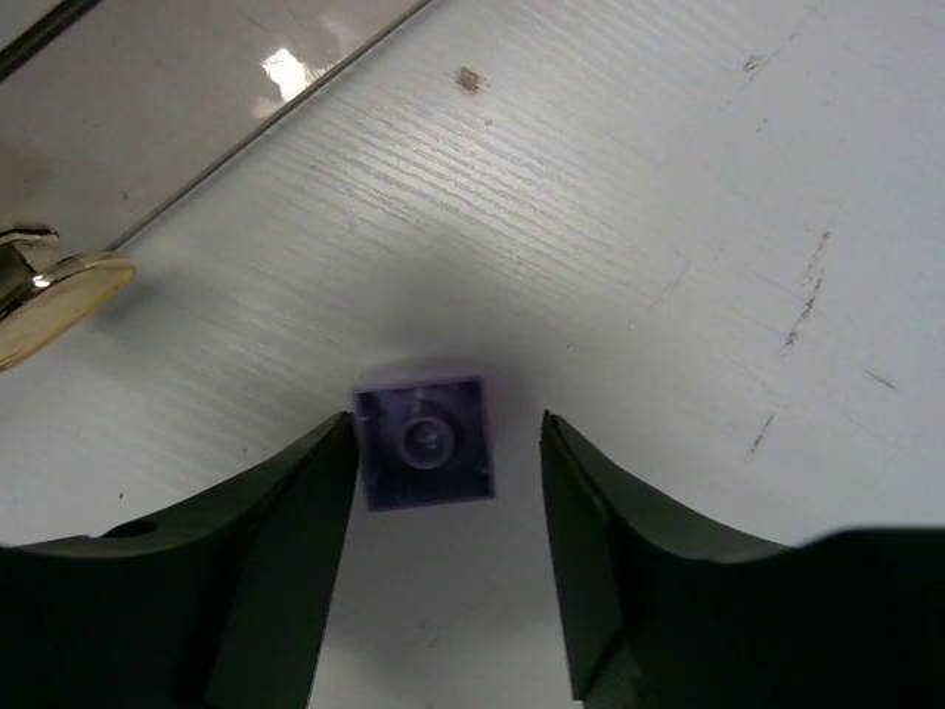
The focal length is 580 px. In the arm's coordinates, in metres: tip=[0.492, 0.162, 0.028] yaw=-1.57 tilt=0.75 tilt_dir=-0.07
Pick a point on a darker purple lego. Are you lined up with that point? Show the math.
Darker purple lego: at (421, 429)
Going straight down, the gripper lands at: (448, 427)
Offset right in the image ≈ -0.007 m
Offset up in the image ≈ 0.002 m
Image right, in the arm's axes = (cos(yaw), sin(yaw)) = (cos(-1.57), sin(-1.57)) = (0.001, -1.000)
Image up, in the arm's axes = (-sin(yaw), cos(yaw)) = (1.000, 0.001)
Move = offset right * image right + offset up * image up = -0.007 * (0.001, -1.000) + 0.002 * (1.000, 0.001) = (0.002, 0.007) m
New position = tip + move = (0.492, 0.162) + (0.002, 0.007) = (0.494, 0.169) m
Distance to move = sqrt(0.002^2 + 0.007^2) = 0.007 m
Lined up (within 0.02 m)? 0.007 < 0.02, so yes
